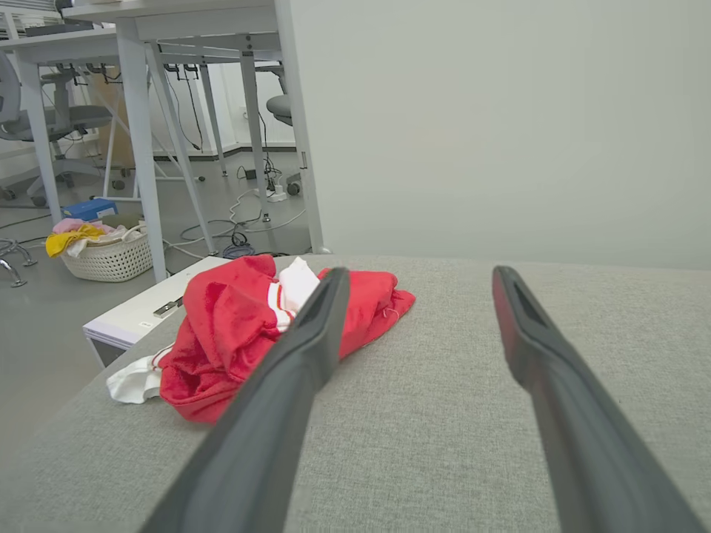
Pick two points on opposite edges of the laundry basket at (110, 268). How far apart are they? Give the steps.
Real size ≈ 13.6 cm
Endpoints: (103, 243), (115, 282)
Size in the image = √((115 - 103)² + (282 - 243)²) = 41 px
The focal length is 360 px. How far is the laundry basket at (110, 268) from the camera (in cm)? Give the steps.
Distance = focal length · real size / size in the image = 360 · 13.6 / 41 = 119.4 cm
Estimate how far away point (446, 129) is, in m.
0.641
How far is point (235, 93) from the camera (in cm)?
300.0
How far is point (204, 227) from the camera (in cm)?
133.5
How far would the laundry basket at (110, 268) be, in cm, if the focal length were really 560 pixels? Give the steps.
Distance = focal length · real size / size in the image = 560 · 13.6 / 41 = 185.8 cm
